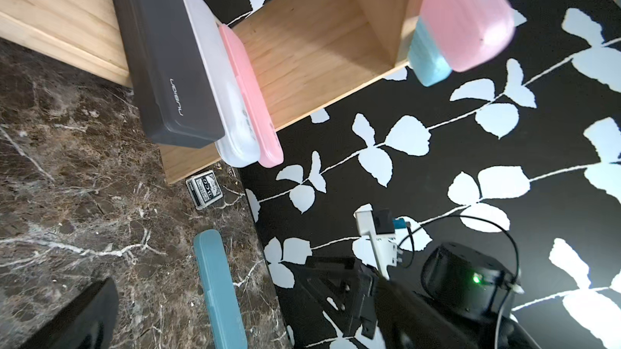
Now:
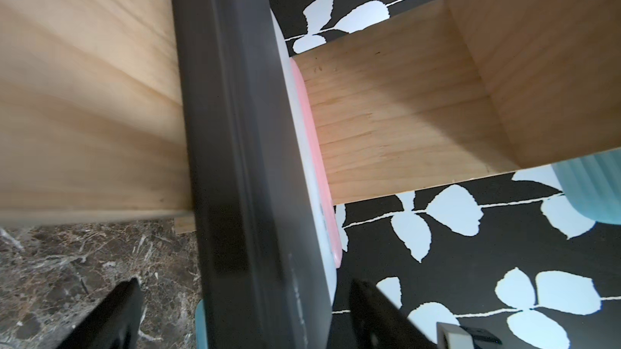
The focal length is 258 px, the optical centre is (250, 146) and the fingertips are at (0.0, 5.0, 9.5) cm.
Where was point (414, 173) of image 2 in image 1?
[327, 90]
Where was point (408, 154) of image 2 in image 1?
[321, 77]
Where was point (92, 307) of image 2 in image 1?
[108, 223]
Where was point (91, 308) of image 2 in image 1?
[107, 223]
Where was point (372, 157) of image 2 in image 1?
[298, 87]
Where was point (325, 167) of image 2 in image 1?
[267, 102]
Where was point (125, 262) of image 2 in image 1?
[128, 198]
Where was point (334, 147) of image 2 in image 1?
[272, 86]
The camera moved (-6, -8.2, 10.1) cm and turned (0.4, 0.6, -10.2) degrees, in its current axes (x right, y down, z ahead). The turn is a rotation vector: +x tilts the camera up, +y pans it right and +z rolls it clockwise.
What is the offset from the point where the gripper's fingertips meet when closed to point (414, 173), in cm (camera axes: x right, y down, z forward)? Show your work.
Same point in image 1: (327, 90)
Lens distortion: small
Without the rotation = (327, 90) rotated by (-0.4, -0.6, 10.2) degrees = (332, 106)
Shift in x = 332 - 414 = -82 px
Pixels from centre = 332 - 250 = 82 px
Depth = (focal length × move right - pixels from centre × move ahead) / shift = (258 × (-6) - 82 × 10.1) / (-82) = (-1548 - 828.2) / (-82) = -2376.2 / (-82) = 29.0 cm
Right of the camera ≈ 18.5 cm
Down from the camera ≈ 2.9 cm
From the fingertips = (right, down, depth) - fingertips = (18.5, 2.9, 29.0) - (0.0, 5.0, 9.5) = (18.5, -2.1, 19.5) cm
Between the fingers? no
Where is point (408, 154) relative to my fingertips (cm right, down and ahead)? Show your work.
Same point in image 1: (321, 77)
Lens distortion: small
Without the rotation = (321, 77) rotated by (-0.4, -0.6, 10.2) degrees = (329, 92)
Shift in x = 329 - 408 = -79 px
Pixels from centre = 329 - 250 = 79 px
Depth = (focal length × move right - pixels from centre × move ahead) / shift = (258 × (-6) - 79 × 10.1) / (-79) = (-1548 - 797.9) / (-79) = -2345.9 / (-79) = 29.7 cm
Right of the camera = (x - centre x) × depth / focal length = (408 - 250) × 29.7 / 258 = 18.2 cm
Down from the camera = (y - centre y) × depth / focal length = (154 - 146) × 29.7 / 258 = 0.9 cm
From the fingertips = (right, down, depth) - fingertips = (18.2, 0.9, 29.7) - (0.0, 5.0, 9.5) = (18.2, -4.1, 20.2) cm
Between the fingers? no
